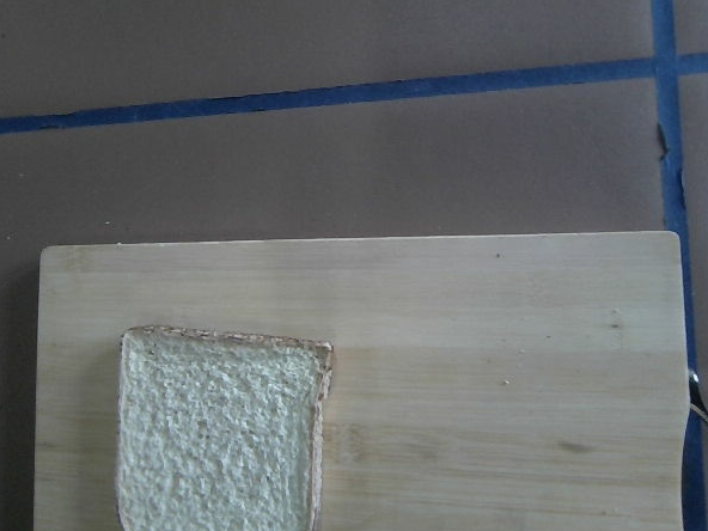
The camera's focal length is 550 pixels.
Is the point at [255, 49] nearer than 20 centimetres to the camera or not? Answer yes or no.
no
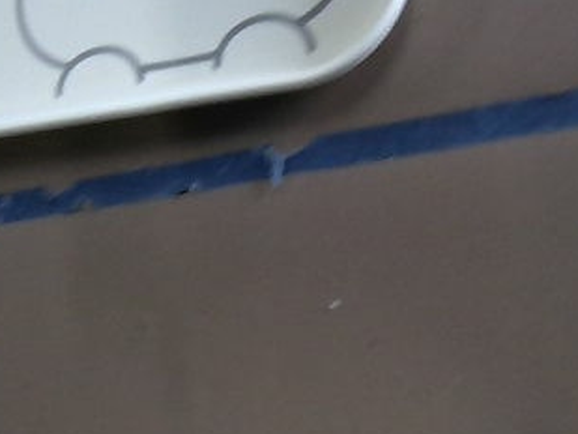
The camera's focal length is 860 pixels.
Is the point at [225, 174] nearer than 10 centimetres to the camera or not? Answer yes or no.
no
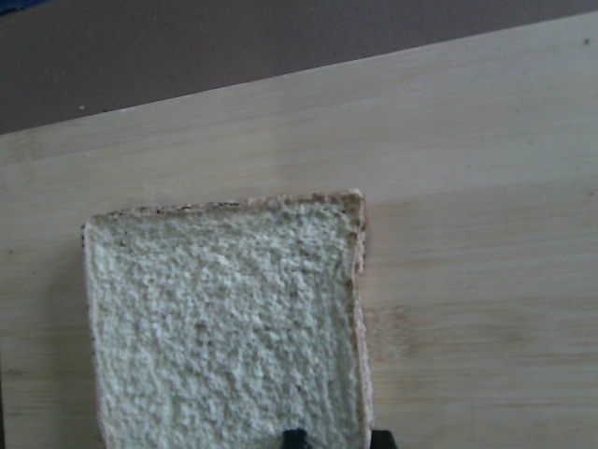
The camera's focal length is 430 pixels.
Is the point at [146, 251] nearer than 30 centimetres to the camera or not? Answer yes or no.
yes
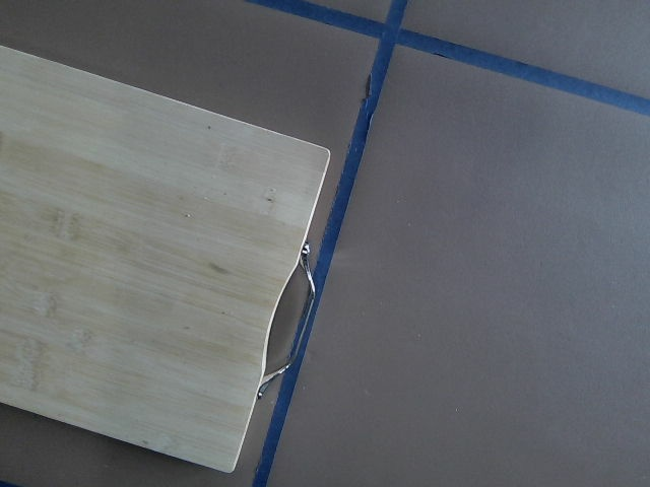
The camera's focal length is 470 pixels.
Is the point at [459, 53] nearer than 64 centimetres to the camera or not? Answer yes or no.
yes
